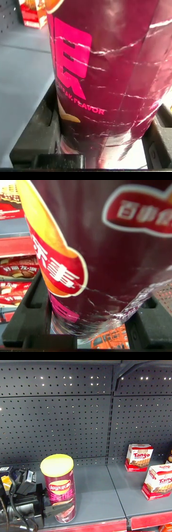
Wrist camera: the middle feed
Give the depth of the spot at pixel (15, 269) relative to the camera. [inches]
25.1
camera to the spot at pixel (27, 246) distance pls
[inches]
13.3
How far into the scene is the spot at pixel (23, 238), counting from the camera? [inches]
12.6
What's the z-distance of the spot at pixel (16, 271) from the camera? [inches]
25.5
